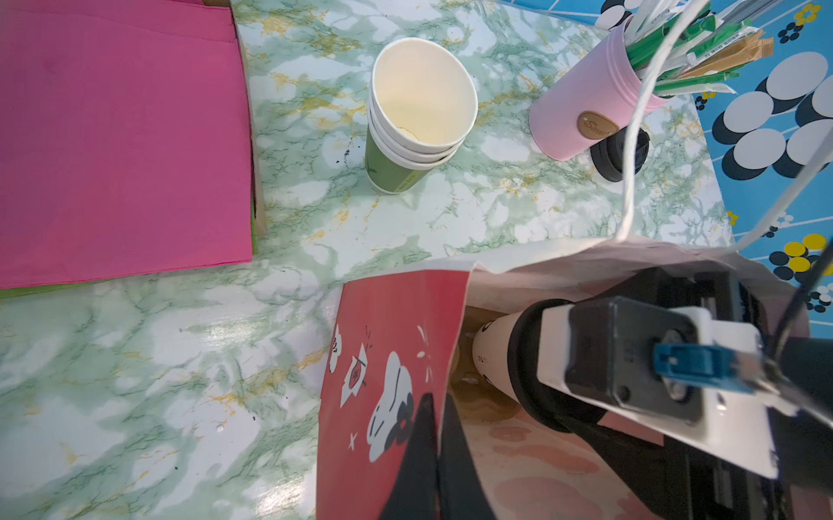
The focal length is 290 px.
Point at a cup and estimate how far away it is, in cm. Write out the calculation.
Position in the image: (423, 94)
Endpoints: (367, 113), (475, 119)
Apparent size = sqrt((475 - 367)^2 + (119 - 113)^2) = 108 px
True size: about 8.8 cm
Distance from the camera = focal length * true size / apparent size = 290 * 8.8 / 108 = 23.6 cm
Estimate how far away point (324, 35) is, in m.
0.37
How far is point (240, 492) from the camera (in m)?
0.26
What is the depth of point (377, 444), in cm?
12.3
